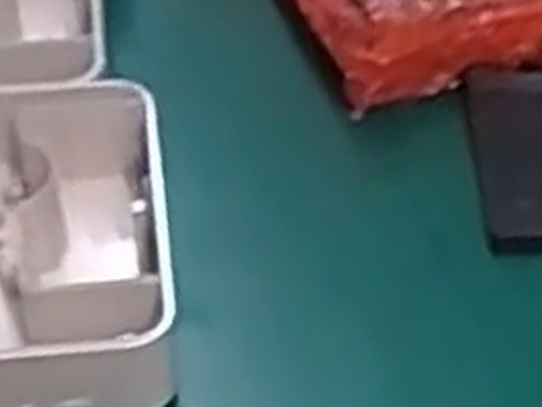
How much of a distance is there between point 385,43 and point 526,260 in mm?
105

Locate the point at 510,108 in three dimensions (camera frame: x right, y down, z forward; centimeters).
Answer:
(9.5, -3.8, 56.2)

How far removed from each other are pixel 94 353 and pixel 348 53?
182mm

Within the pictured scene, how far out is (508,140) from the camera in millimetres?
551

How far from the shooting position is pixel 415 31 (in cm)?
55.9

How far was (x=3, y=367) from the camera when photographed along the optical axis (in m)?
0.44

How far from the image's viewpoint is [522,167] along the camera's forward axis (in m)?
0.54

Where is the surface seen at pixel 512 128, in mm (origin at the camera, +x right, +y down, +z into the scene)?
(95, -29, 554)

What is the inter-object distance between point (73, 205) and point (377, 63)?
0.13 meters

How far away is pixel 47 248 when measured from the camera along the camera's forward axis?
0.50 metres

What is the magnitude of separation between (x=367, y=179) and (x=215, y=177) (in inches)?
2.42

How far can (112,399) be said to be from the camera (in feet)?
1.51

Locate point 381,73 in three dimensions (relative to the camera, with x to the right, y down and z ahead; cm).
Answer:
(4.4, -5.2, 56.9)

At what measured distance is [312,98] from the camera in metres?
0.59

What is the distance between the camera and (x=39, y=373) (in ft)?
1.46

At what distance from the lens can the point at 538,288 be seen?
0.51 m
